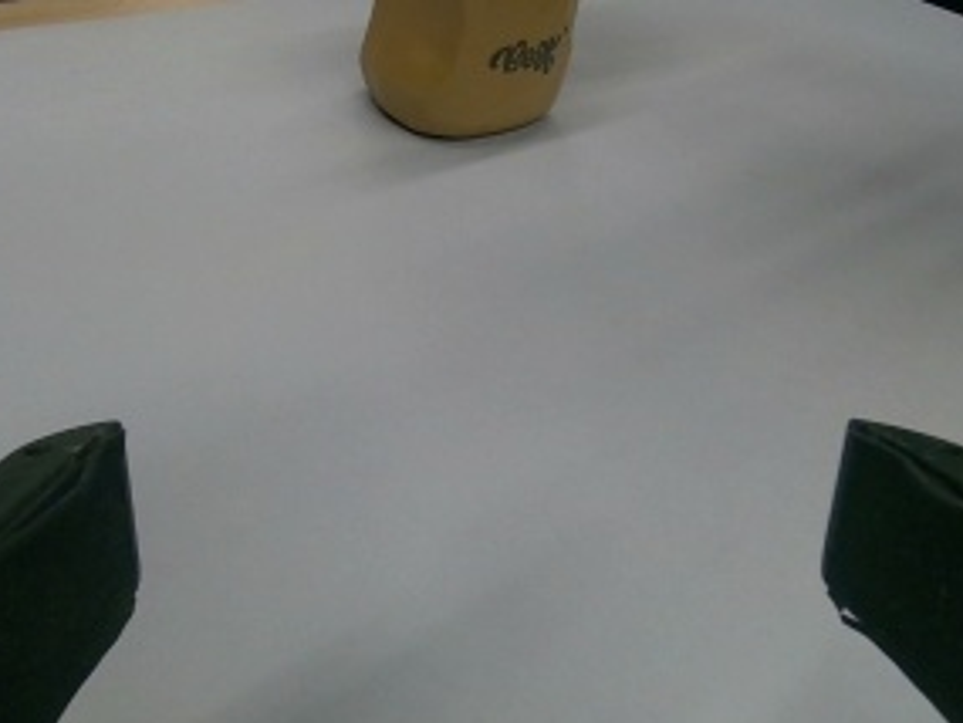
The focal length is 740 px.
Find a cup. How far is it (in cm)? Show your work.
Pixel: (464, 69)
Endpoints: (363, 69), (565, 69)
Size in the image = 565 - 363 = 202 px
Real size ~ 8.1 cm
Distance from the camera = focal length * real size / size in the image = 740 * 8.1 / 202 = 29.7 cm
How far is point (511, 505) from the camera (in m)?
0.17
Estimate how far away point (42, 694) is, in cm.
7.3
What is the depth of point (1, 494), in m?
0.07
